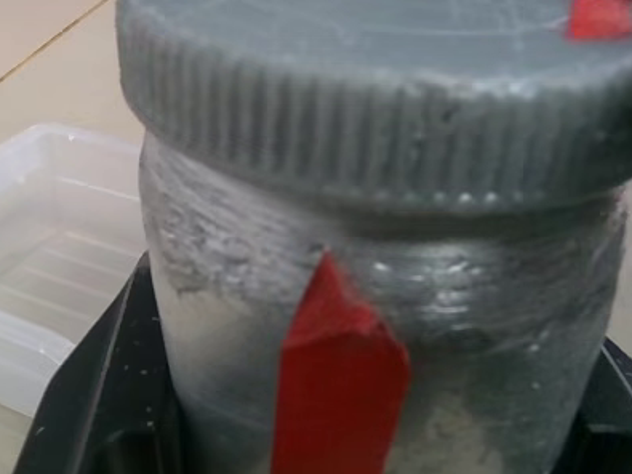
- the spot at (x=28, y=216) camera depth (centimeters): 22.9
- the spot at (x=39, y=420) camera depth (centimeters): 5.9
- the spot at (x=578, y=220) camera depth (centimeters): 5.5
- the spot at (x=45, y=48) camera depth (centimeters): 40.0
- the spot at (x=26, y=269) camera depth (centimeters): 22.1
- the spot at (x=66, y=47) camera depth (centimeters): 40.6
